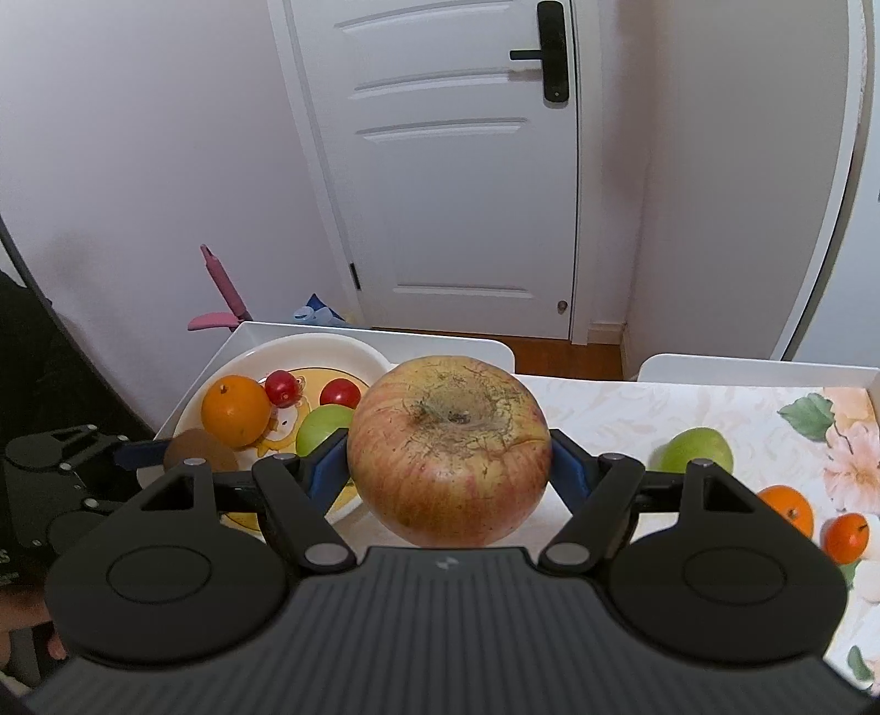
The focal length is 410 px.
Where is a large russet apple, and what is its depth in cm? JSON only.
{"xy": [450, 450], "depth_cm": 10.2}
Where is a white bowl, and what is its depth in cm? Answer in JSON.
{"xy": [331, 351], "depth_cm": 35.5}
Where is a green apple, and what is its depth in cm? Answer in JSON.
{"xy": [325, 418], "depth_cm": 25.6}
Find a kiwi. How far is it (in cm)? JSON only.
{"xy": [193, 443], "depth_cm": 21.9}
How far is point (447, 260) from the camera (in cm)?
131.5
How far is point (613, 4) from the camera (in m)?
0.671
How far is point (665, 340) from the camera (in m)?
0.802
